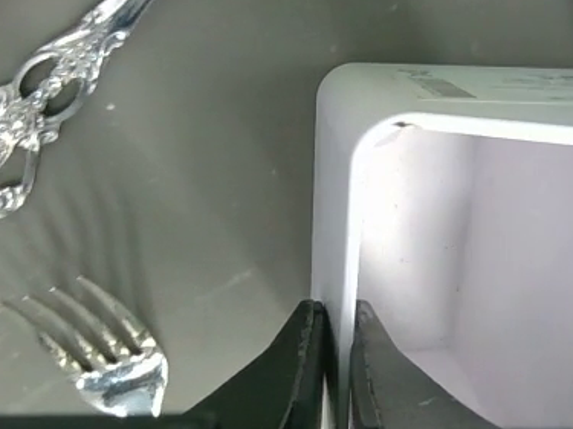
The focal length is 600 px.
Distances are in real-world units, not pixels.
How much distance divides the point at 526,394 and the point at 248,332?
0.09 m

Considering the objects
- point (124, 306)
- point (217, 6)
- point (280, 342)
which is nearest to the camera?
point (280, 342)

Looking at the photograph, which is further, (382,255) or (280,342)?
(382,255)

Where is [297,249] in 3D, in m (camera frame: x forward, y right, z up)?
(0.174, 0.003, -0.010)

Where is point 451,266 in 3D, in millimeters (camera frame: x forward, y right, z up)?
(188, 53, -17)

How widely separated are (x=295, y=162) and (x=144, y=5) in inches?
2.13

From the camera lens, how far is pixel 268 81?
156 millimetres

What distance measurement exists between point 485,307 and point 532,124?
104mm

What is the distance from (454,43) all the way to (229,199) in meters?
0.07

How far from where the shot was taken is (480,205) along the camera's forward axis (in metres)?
0.18

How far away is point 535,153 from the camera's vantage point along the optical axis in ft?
0.52

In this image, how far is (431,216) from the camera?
181 millimetres

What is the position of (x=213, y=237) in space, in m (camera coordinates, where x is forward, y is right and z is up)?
(0.168, -0.020, -0.006)

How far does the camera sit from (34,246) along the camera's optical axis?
0.16m

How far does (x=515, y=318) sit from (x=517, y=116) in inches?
3.74

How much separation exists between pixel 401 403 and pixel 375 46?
0.342 feet

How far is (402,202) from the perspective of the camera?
0.583 feet

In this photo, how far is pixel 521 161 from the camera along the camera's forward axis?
16.3 centimetres

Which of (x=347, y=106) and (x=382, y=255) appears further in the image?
(x=382, y=255)

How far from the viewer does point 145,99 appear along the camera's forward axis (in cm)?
15.1

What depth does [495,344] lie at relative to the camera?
179mm

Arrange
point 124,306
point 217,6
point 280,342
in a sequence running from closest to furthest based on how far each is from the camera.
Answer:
point 280,342 < point 217,6 < point 124,306

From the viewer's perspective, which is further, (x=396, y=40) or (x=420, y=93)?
(x=396, y=40)
